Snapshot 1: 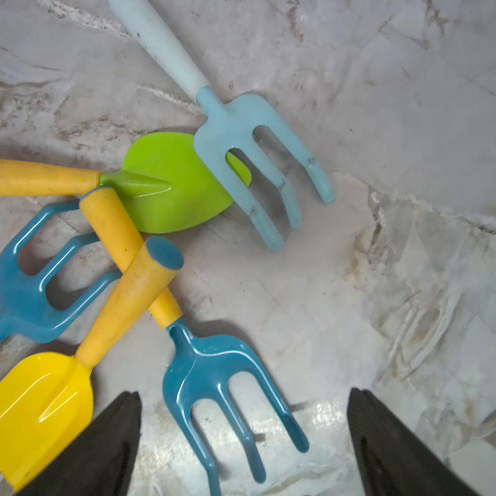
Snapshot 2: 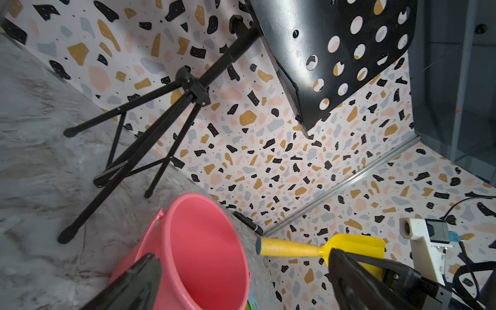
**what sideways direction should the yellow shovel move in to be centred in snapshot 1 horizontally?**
right

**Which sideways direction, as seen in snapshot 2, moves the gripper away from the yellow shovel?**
left

